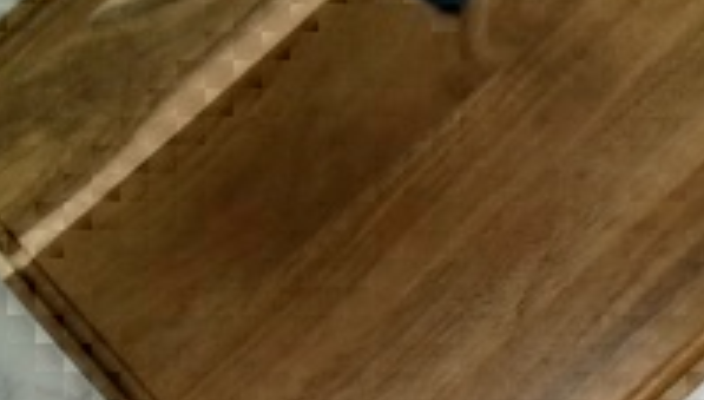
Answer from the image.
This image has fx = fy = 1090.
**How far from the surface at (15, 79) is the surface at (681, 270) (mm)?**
around 295 mm

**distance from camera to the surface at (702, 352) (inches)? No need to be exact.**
around 17 in

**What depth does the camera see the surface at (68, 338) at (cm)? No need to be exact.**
around 46 cm

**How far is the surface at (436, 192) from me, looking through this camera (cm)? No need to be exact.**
around 45 cm

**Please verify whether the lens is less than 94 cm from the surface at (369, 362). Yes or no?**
yes

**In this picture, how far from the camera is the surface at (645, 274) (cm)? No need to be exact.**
around 44 cm

